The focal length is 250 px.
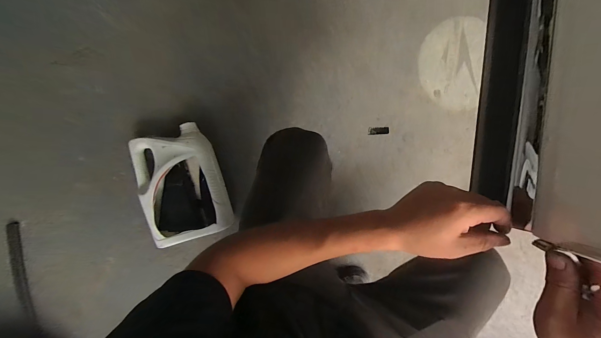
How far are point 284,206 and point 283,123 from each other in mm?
332

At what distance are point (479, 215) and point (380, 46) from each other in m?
0.624

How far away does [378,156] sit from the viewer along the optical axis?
0.760 m

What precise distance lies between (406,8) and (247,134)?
60.6cm

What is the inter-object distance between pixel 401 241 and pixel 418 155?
563 mm

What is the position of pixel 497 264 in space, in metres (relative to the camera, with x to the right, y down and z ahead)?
(0.365, 0.178, 0.471)

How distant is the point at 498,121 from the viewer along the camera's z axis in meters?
0.350

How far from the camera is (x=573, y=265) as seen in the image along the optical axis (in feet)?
0.695

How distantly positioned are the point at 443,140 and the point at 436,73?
7.70 inches

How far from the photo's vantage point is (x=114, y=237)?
82.9 cm

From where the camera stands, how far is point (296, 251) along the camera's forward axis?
0.347 meters

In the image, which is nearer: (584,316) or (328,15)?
(584,316)

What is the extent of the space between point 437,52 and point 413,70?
7.9 centimetres

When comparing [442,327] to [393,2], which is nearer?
[442,327]

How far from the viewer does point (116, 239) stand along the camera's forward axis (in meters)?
0.835

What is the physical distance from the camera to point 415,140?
0.763m

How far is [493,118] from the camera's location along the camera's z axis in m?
0.355

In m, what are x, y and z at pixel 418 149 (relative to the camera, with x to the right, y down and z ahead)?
(0.355, -0.058, 0.767)

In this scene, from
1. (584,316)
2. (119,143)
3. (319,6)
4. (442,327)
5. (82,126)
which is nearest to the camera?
(584,316)

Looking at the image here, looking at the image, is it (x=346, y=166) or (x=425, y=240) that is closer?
(x=425, y=240)

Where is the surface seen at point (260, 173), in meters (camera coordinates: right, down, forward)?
(-0.076, 0.009, 0.489)

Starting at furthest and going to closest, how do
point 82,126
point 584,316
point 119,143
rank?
point 119,143 → point 82,126 → point 584,316

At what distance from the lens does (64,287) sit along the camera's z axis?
83.0 cm
